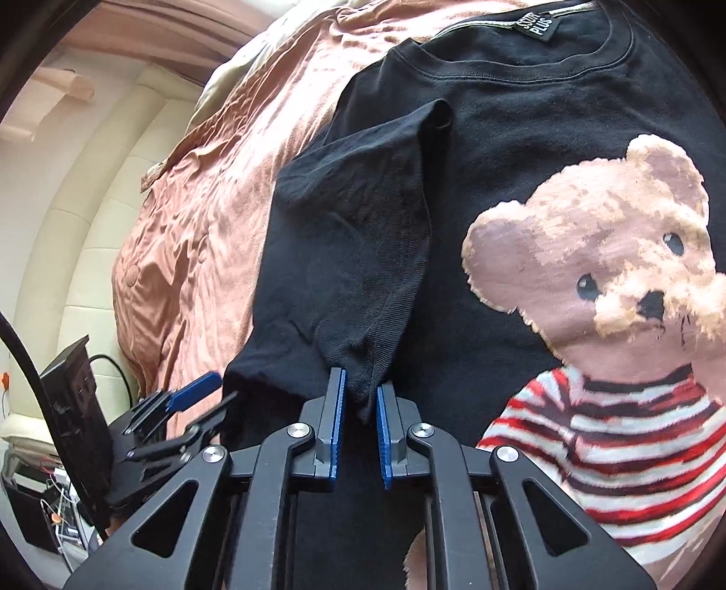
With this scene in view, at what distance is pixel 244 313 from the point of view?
26.5cm

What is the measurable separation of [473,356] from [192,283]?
1.553 ft

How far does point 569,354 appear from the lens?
0.257 feet

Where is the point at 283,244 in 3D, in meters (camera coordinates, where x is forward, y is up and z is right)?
(0.215, 0.047, -0.059)

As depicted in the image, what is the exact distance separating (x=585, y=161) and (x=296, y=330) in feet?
0.613

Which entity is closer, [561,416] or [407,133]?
[561,416]

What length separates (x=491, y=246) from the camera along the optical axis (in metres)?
0.111

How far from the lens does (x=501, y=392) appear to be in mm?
93

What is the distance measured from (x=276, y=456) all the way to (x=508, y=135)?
0.166 meters

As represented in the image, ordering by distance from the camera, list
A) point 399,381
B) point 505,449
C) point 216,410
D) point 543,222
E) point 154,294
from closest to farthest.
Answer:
1. point 505,449
2. point 543,222
3. point 399,381
4. point 216,410
5. point 154,294

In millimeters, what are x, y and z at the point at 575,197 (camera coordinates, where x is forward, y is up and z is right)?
(86, 45, 89)

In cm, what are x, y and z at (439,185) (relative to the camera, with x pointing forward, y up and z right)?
(13.5, 6.2, 4.2)

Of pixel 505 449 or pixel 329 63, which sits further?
pixel 329 63

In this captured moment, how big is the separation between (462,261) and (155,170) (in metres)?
0.910

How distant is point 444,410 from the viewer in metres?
0.108

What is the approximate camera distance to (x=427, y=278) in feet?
0.424

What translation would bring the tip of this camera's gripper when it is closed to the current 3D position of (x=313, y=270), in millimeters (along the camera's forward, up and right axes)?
(49, 59, -30)

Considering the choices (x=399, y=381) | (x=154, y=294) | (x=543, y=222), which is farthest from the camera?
(x=154, y=294)

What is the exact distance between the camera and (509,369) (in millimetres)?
94

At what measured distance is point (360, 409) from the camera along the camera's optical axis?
0.125 meters

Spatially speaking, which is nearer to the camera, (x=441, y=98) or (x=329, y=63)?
(x=441, y=98)

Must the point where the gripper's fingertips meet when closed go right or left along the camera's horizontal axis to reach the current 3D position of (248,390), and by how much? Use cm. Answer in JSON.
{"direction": "left", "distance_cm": 8.1}

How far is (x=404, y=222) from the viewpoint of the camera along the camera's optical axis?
0.445 feet

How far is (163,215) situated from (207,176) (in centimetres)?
15.2

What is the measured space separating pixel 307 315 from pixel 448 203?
10.2 centimetres

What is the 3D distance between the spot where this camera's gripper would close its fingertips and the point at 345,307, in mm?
42

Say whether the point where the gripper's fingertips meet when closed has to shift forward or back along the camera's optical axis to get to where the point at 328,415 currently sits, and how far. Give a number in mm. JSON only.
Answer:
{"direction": "back", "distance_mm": 38}
